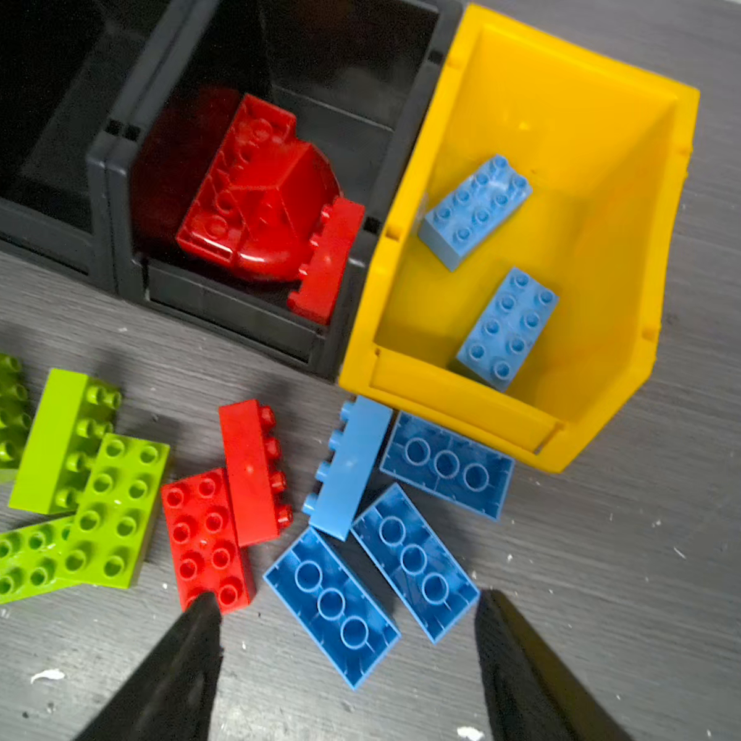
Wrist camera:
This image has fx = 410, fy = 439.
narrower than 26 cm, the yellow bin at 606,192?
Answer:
yes
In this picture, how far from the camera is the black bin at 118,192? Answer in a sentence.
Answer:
It's about 17.9 cm away.
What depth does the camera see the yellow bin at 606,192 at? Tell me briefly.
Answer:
23.9 cm.
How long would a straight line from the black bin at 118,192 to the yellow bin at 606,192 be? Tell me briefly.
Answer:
Close to 25.6 cm.
